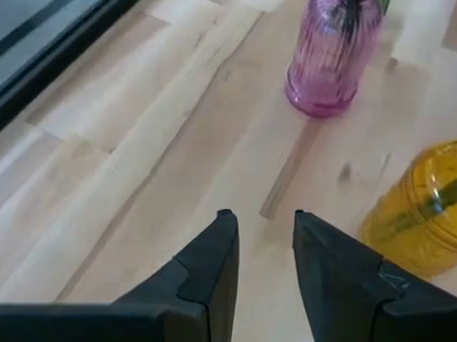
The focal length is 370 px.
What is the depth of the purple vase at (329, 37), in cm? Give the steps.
True size ≈ 5.5 cm
Opposite edges: (301, 29), (370, 49)
Size in the image = √((370 − 301)² + (49 − 29)²) = 72 px
Distance from the camera = focal length × true size / size in the image = 370 × 5.5 / 72 = 28.3 cm
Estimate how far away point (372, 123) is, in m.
0.336
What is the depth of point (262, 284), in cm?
26.2
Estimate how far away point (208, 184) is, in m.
0.300
